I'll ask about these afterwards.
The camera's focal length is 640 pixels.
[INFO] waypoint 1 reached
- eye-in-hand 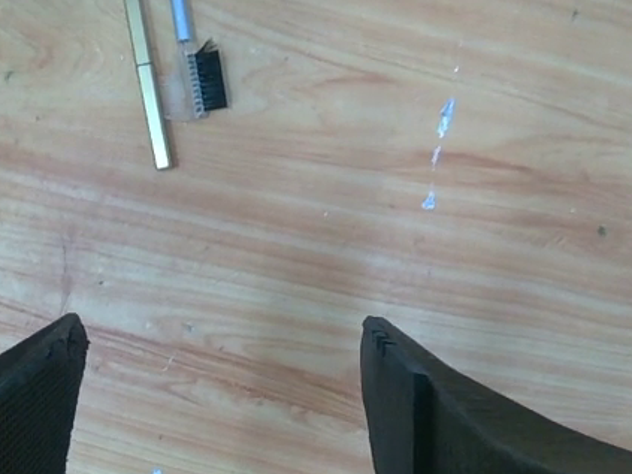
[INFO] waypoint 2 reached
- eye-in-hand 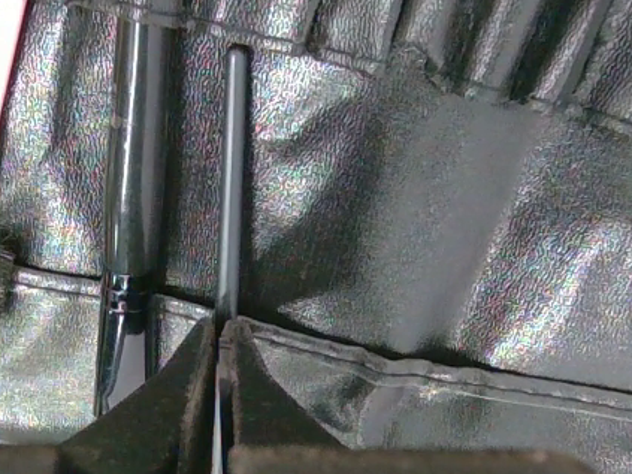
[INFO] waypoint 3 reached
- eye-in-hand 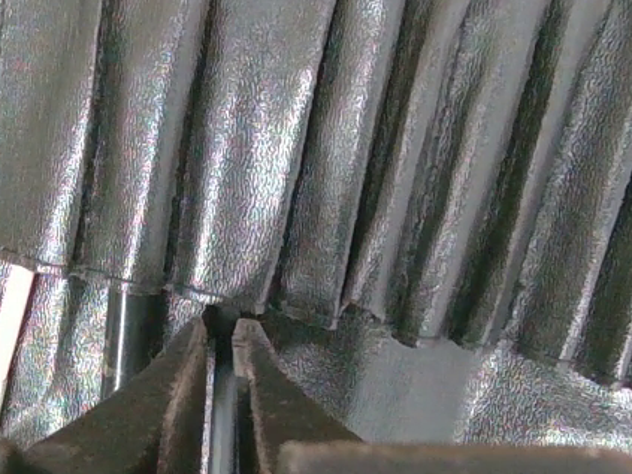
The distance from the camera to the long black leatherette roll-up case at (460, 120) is 5.5 inches.
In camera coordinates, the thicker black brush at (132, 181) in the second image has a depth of 5.1 inches.
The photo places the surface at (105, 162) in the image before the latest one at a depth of 5.3 inches.
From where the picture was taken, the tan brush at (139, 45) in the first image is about 9.4 inches away.
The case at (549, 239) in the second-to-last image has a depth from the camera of 5.7 inches.
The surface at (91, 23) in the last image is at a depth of 5.0 inches.
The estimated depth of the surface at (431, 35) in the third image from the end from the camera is 9.9 inches.
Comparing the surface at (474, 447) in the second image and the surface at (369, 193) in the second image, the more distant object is the surface at (474, 447) in the second image.
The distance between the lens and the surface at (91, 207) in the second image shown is 5.5 inches.
